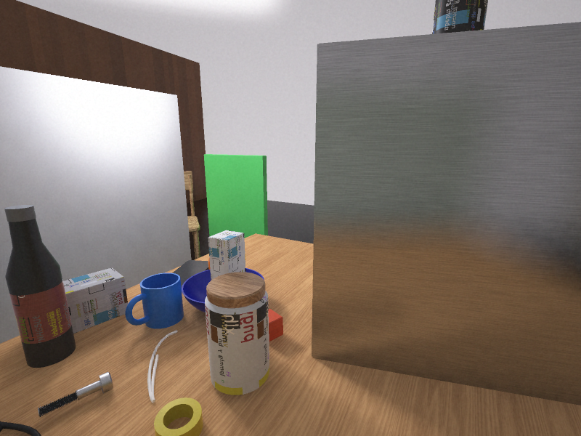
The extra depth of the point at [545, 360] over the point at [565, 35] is 3.0 inches.
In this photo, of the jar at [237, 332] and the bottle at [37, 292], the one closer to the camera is the jar.
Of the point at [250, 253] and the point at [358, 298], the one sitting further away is the point at [250, 253].
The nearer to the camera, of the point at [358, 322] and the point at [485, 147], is the point at [485, 147].
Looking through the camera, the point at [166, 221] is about 45.9 inches away.
